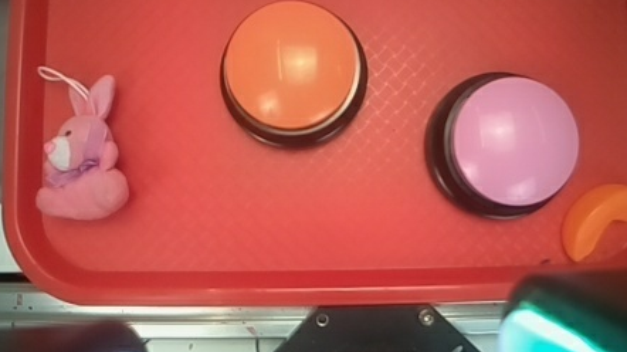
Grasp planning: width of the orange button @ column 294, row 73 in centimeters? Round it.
About 8 cm.
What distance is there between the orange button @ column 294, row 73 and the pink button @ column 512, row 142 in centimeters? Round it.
The distance is about 12 cm.
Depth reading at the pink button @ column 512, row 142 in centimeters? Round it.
Depth: 25 cm.
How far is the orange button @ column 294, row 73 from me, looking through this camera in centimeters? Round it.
25 cm or so.
